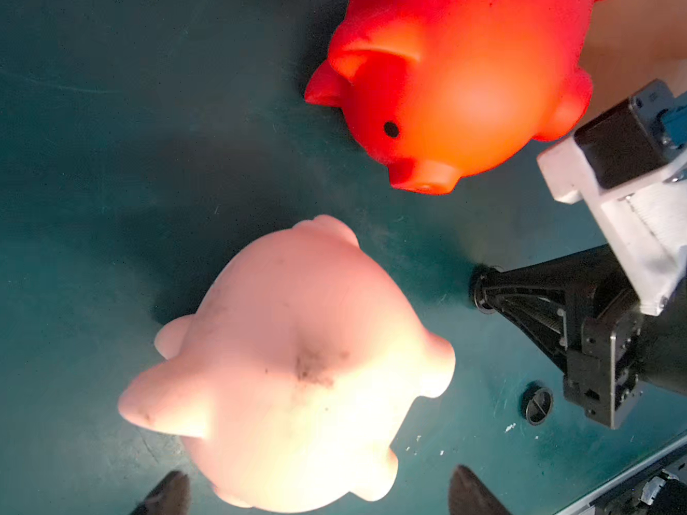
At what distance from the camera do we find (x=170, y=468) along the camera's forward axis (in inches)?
7.73

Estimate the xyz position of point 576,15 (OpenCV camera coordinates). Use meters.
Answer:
(0.087, -0.085, 0.139)

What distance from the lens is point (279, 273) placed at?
118 millimetres

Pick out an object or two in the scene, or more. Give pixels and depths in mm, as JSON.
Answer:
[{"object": "red pig", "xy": [460, 64], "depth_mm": 130}, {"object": "tipped peach pig", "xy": [298, 371], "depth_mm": 107}]

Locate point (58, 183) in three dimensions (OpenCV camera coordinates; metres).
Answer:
(-0.133, -0.032, 0.152)

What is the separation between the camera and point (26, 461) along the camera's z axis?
0.16 metres

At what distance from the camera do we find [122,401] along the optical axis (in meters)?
0.11

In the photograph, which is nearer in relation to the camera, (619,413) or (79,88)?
(79,88)

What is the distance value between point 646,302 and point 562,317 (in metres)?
0.05

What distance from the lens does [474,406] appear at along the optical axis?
0.30 meters

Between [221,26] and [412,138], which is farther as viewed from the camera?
[221,26]

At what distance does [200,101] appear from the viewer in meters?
0.17

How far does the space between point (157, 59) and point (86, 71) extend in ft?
0.10

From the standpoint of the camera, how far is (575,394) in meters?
0.20

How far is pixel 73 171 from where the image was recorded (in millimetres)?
154

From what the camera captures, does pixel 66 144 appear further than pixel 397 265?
No

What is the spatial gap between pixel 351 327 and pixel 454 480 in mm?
47

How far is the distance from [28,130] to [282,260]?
0.13 metres
